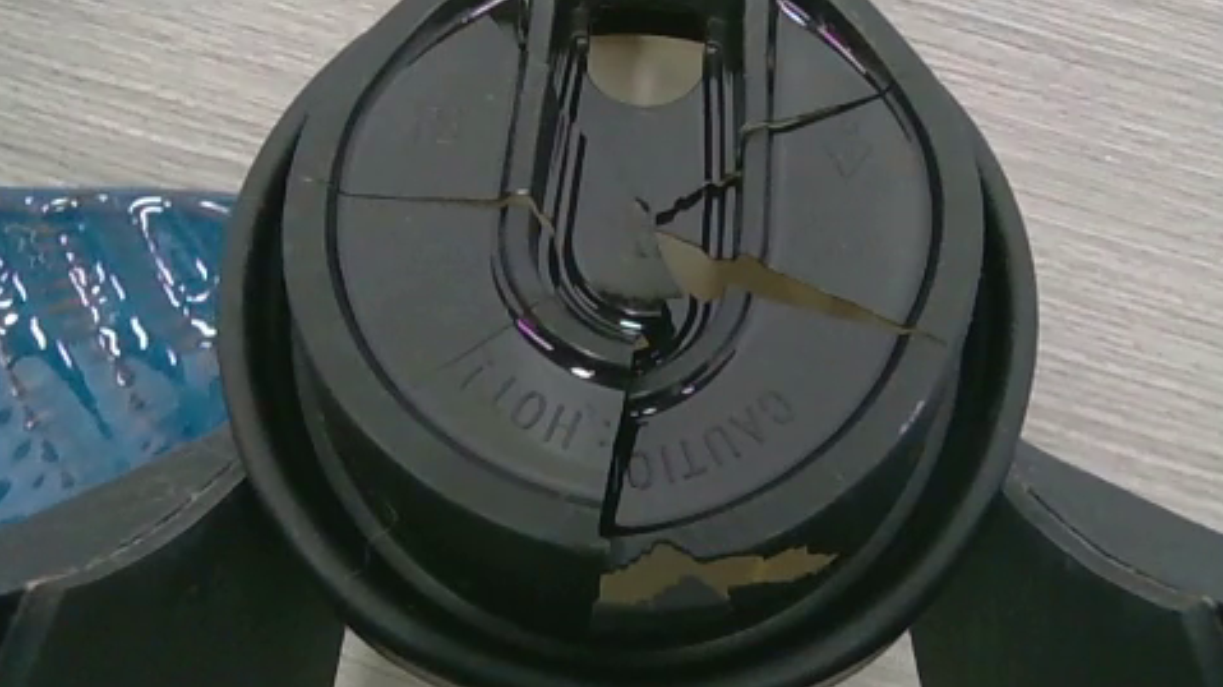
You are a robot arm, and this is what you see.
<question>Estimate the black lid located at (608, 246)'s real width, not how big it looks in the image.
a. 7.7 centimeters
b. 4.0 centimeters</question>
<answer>a</answer>
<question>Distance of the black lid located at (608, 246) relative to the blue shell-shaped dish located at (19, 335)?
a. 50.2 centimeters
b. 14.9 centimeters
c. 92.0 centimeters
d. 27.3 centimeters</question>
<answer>b</answer>
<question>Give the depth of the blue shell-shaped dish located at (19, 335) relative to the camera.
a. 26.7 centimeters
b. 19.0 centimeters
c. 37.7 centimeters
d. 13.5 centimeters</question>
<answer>b</answer>
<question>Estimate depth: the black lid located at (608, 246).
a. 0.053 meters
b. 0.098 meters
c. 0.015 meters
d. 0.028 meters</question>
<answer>b</answer>
